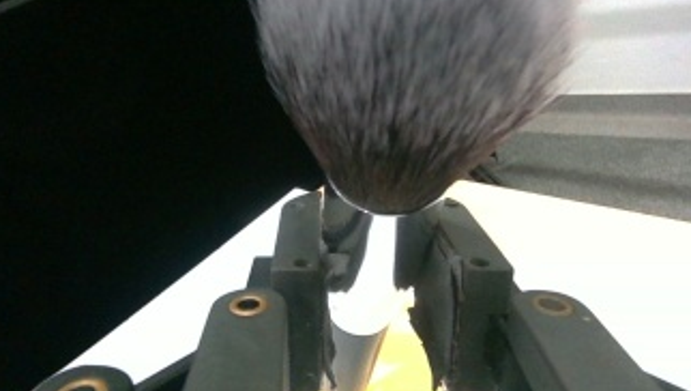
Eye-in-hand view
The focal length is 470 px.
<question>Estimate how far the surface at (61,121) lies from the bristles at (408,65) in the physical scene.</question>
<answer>1113 mm.</answer>
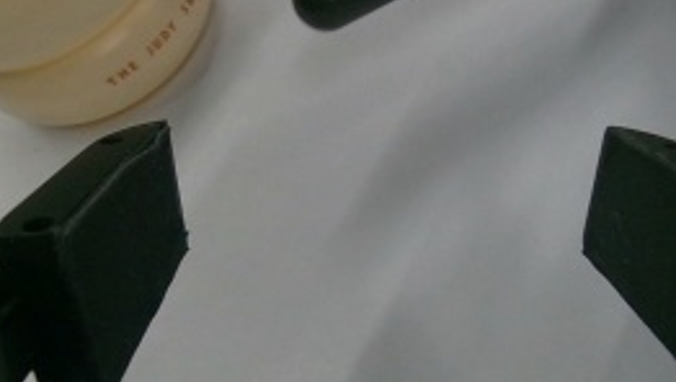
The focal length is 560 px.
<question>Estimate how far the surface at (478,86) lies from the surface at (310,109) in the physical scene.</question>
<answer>57 mm.</answer>
